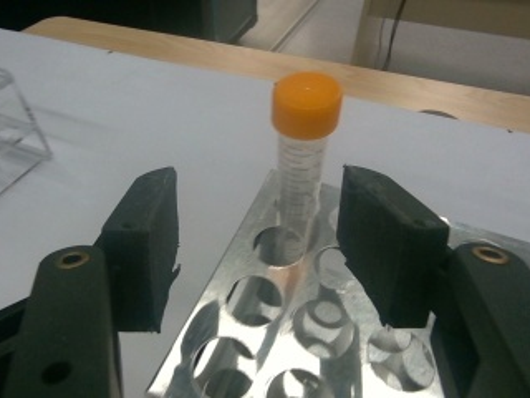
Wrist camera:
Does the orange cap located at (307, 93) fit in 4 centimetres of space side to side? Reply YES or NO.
YES.
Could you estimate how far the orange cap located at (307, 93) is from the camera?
~10.5 centimetres.
